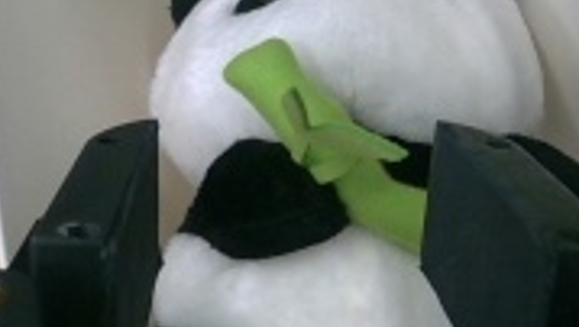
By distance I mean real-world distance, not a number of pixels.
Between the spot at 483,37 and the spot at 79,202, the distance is 18 centimeters.
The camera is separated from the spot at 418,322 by 18 centimeters.
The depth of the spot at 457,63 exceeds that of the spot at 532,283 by 14 centimeters.
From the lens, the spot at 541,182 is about 9 centimeters away.
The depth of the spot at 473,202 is 9 centimeters.
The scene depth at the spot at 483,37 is 23 centimeters.
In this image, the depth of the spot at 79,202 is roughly 8 centimeters.
